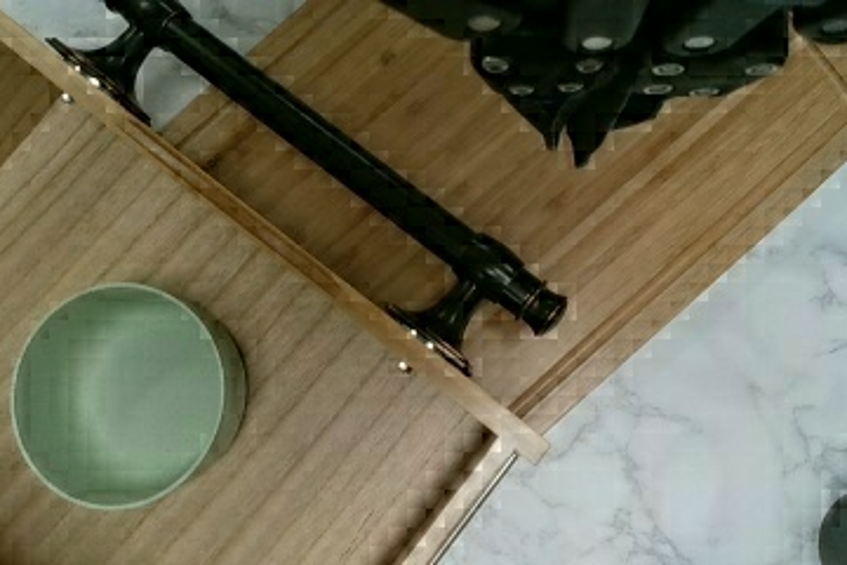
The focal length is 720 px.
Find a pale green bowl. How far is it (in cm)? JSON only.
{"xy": [118, 394], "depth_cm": 41.1}
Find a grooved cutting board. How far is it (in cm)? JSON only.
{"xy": [671, 201], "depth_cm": 42.8}
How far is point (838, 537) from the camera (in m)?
0.396
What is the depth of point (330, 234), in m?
0.438
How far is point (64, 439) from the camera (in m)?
0.388
